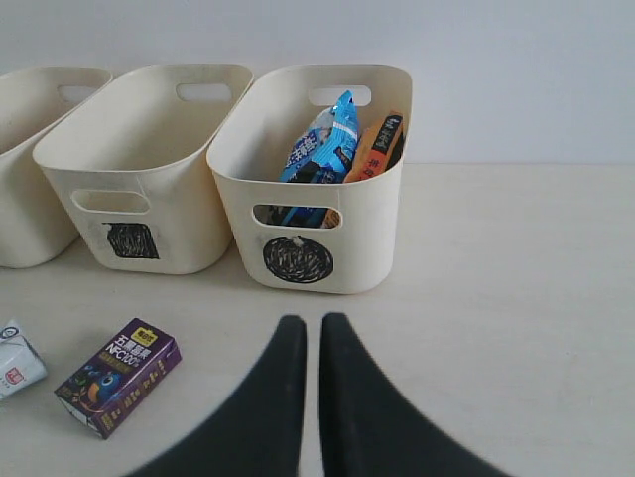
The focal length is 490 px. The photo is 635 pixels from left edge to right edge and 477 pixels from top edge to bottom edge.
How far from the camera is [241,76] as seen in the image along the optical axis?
1.990 ft

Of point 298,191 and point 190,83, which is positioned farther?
point 190,83

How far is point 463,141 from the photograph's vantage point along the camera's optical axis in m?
0.629

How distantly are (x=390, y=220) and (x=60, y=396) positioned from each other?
308 millimetres

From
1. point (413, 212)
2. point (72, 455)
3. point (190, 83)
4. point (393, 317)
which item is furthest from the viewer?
point (190, 83)

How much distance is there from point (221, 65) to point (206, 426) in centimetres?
59.4

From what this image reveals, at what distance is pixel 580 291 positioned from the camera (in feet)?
1.510

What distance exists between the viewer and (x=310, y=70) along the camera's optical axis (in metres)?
0.582

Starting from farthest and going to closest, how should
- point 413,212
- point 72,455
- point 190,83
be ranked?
point 190,83
point 413,212
point 72,455

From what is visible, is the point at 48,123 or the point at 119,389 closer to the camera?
the point at 119,389

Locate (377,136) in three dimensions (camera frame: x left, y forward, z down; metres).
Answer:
(-0.061, 0.481, -0.079)

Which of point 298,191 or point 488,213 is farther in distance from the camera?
point 488,213

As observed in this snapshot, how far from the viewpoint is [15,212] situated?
51.0 centimetres

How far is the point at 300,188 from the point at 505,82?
0.322 metres

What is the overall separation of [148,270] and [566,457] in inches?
16.39

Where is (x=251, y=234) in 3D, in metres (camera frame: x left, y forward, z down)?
(0.059, 0.448, 0.015)

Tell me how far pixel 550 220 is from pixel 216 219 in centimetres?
36.3

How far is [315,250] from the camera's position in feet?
1.454

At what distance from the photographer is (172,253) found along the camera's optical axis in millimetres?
503

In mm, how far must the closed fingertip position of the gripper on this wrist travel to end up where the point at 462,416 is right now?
305

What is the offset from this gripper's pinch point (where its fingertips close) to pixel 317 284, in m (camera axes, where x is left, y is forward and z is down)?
(-0.002, 0.356, 0.034)

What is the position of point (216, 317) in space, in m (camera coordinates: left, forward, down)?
(0.097, 0.480, 0.098)

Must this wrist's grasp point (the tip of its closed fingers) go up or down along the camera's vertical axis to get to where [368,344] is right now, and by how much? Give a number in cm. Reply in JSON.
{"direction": "down", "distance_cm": 8.1}

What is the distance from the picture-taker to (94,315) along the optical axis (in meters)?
0.498

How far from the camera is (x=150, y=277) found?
21.04 inches

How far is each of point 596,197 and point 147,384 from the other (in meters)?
0.515

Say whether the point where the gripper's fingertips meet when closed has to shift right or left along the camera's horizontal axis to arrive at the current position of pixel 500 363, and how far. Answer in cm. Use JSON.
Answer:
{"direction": "right", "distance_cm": 15.4}
